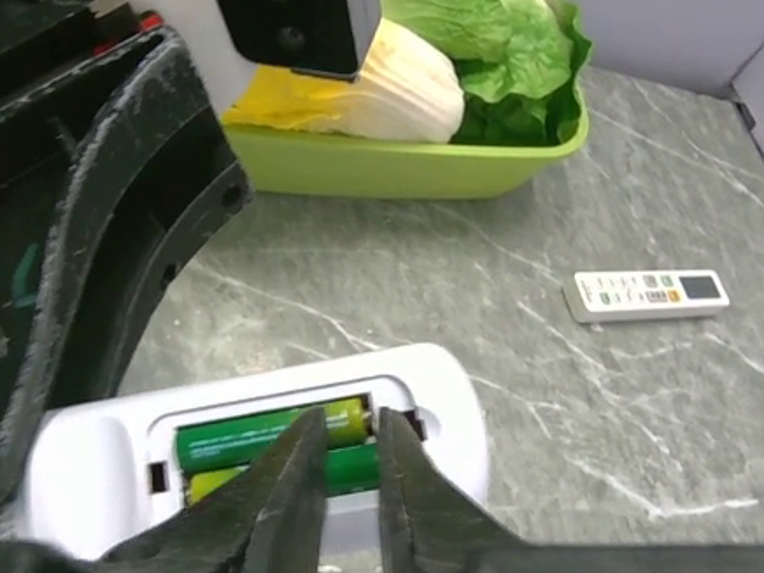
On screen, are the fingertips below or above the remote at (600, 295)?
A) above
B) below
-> B
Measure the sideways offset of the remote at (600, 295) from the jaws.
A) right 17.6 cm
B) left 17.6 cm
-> A
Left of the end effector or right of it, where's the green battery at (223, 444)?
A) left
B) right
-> A
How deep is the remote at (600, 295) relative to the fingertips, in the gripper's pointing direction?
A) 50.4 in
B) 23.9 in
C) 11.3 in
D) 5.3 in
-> C
